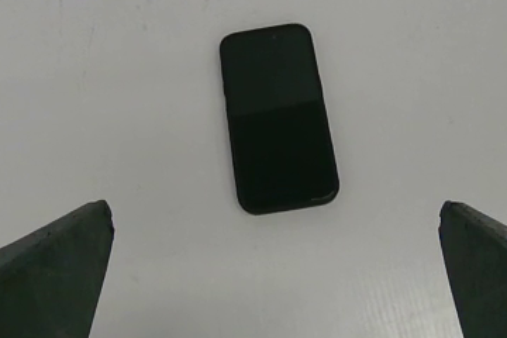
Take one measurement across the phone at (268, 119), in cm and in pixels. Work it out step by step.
Real size: about 7.5 cm
Endpoints: (229, 126), (326, 111)
Size in the image = sqrt((326 - 229)^2 + (126 - 111)^2) = 98 px
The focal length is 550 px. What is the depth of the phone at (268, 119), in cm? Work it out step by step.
Distance from the camera = focal length * real size / size in the image = 550 * 7.5 / 98 = 42.1 cm
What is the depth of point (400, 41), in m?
0.45
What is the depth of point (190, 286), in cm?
39.3
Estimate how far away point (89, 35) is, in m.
0.47
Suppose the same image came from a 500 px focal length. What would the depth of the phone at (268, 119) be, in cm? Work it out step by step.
Distance from the camera = focal length * real size / size in the image = 500 * 7.5 / 98 = 38.3 cm
